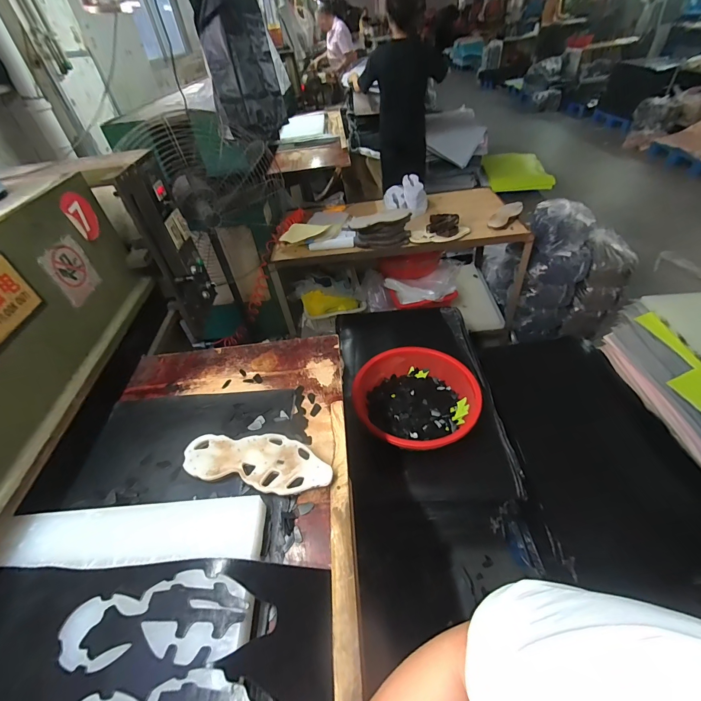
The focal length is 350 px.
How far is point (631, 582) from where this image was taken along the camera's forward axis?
1.402 metres

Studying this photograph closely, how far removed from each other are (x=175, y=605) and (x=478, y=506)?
873mm

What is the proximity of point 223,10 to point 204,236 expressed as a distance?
738 mm

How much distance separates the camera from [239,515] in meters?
0.526

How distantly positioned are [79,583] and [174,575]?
135mm

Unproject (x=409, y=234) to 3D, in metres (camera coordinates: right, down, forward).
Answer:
(0.267, -0.521, 1.548)

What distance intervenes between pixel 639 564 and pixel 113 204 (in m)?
2.243

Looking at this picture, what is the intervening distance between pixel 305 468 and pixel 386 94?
2.576m

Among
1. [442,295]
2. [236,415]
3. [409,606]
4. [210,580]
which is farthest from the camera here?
[442,295]

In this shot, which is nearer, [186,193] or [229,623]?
[229,623]

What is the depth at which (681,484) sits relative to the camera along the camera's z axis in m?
1.209

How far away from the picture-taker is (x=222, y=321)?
206.0 centimetres

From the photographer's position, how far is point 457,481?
103.0 centimetres

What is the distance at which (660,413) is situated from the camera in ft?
4.214

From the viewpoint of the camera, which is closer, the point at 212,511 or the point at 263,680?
the point at 263,680

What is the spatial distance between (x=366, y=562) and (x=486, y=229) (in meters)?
1.440

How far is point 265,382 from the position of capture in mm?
790

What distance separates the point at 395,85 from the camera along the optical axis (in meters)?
2.223

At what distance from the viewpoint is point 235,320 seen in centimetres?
208.0

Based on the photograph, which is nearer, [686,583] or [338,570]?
[338,570]

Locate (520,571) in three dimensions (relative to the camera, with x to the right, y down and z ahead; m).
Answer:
(0.568, 0.737, 1.151)

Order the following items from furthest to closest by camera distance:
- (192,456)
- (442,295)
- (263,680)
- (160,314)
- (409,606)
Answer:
(442,295) → (409,606) → (160,314) → (192,456) → (263,680)

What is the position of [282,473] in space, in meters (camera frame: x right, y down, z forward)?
(-0.116, 0.210, 0.592)
